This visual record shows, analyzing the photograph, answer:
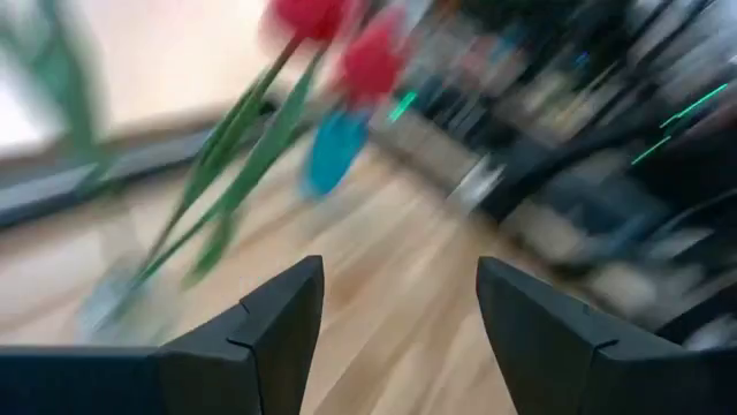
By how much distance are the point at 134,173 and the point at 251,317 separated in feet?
1.573

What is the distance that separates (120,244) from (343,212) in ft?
0.967

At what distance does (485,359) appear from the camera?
48.1 centimetres

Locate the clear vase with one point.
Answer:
(115,293)

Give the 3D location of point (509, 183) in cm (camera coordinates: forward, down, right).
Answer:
(66.3, -4.8, 24.7)

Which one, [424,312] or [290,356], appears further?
[424,312]

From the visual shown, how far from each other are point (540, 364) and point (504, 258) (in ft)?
2.094

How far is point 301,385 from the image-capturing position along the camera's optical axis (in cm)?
8.3

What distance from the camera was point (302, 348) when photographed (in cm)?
8.2

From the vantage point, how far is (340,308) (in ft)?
1.462

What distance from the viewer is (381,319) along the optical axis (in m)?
0.459

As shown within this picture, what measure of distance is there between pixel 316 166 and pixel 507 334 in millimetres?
479

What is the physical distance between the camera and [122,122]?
52.3 cm

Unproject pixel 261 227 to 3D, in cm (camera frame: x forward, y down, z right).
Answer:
(48.7, 2.2, -14.2)

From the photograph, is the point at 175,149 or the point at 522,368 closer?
the point at 522,368

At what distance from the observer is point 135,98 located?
1.882 feet

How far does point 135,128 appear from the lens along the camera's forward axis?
524mm

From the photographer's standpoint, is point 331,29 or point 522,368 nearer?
point 522,368
